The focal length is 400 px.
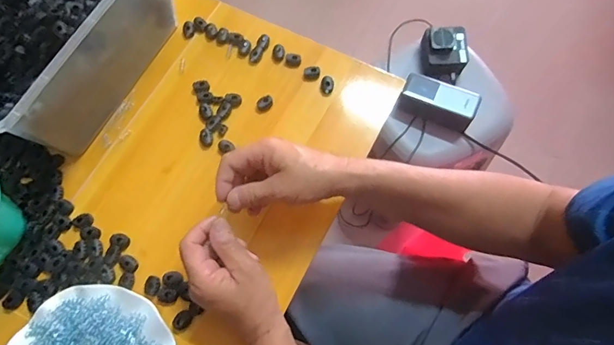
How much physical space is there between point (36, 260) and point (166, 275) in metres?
0.159

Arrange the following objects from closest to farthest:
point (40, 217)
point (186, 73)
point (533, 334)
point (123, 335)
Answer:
point (533, 334) < point (123, 335) < point (40, 217) < point (186, 73)

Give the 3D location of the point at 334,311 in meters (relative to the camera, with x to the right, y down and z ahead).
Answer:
(0.035, 0.181, 0.519)

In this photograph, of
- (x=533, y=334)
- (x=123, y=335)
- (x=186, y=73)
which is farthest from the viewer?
(x=186, y=73)

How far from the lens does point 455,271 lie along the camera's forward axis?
0.523 m

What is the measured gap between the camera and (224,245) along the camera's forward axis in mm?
391

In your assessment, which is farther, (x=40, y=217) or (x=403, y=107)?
(x=403, y=107)

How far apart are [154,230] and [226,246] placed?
137 millimetres

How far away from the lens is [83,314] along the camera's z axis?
417 mm

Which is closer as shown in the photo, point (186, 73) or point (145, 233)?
point (145, 233)

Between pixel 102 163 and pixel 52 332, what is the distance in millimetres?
200

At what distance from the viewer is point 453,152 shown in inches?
28.45

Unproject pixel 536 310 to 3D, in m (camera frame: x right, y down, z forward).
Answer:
(0.195, 0.117, 0.342)

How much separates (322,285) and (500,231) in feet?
0.755

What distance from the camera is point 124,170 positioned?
49.6cm

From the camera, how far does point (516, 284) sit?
0.531 meters

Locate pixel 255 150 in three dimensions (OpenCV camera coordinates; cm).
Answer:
(-5.2, -2.2, 39.2)

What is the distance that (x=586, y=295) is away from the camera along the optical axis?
0.293m

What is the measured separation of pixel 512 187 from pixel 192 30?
45.5cm

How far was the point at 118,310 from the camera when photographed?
1.385 ft

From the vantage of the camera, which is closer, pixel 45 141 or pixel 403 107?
pixel 45 141

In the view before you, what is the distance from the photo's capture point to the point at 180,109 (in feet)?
1.725

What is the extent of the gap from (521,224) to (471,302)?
0.472 feet
